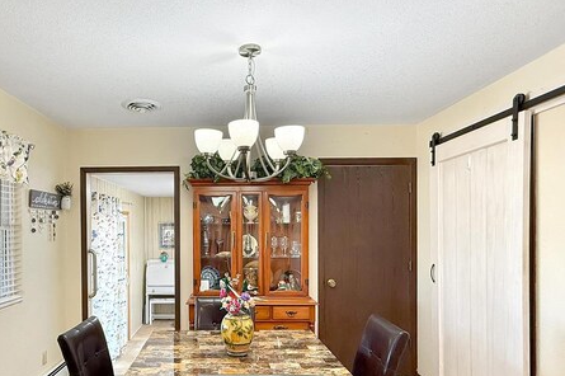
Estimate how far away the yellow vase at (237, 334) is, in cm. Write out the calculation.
Endpoints: (240, 313), (240, 356)
Physical size: about 21.6 cm
Size in the image = 356 - 313 = 43 px
Focal length: about 450 px
Distance = focal length * physical size / size in the image = 450 * 21.6 / 43 = 226.0 cm
